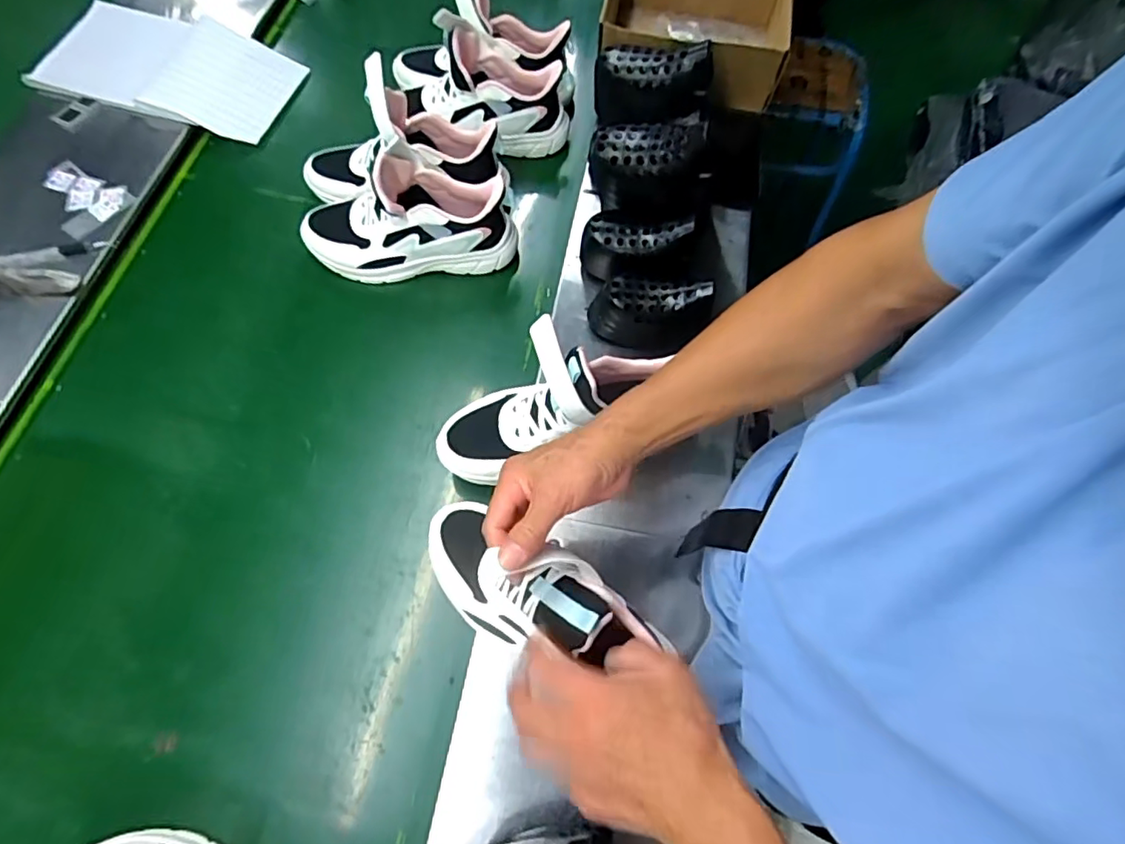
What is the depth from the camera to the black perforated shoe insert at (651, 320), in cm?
67.1
